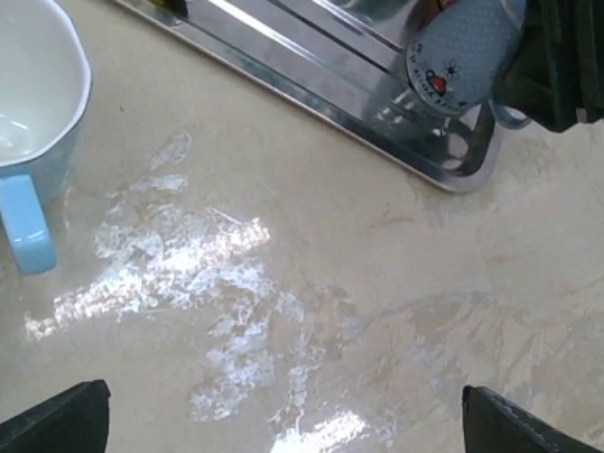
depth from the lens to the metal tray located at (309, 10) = 16.2 inches.
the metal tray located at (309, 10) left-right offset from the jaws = Right: 0.2 inches.
